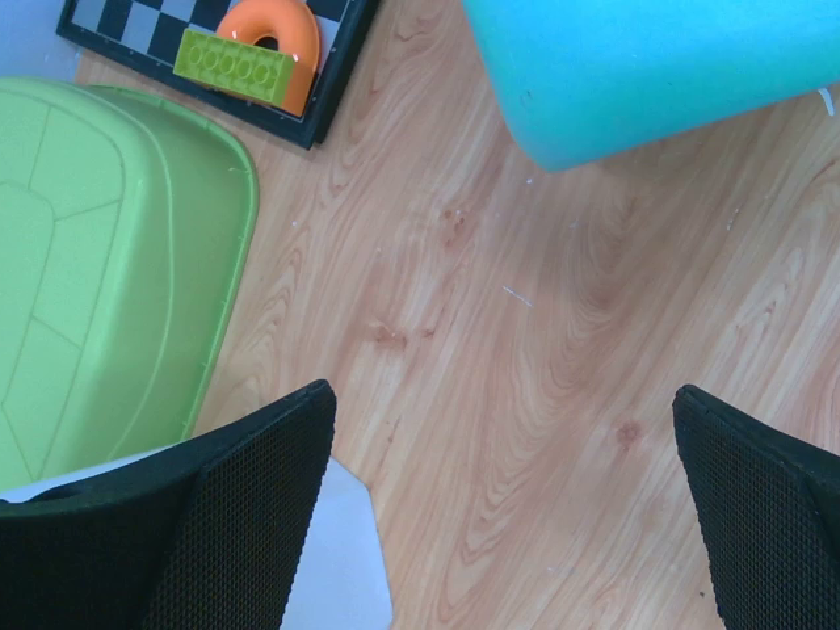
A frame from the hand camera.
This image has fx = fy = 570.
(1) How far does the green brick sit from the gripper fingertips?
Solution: It's 341 millimeters.
